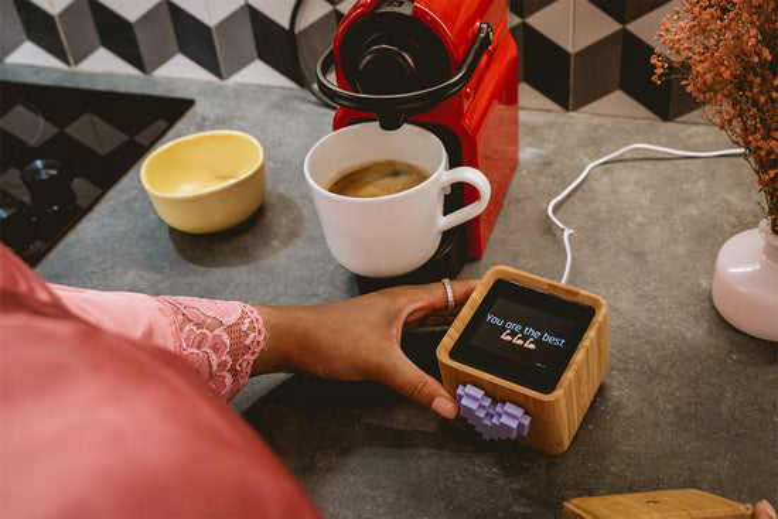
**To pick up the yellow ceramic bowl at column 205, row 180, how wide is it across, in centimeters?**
10.9 cm

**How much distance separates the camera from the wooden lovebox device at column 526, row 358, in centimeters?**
73.8 cm

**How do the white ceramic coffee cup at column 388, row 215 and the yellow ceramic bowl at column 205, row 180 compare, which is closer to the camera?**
The white ceramic coffee cup

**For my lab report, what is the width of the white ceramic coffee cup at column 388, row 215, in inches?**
5.1 in

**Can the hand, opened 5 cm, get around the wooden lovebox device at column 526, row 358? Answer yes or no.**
No

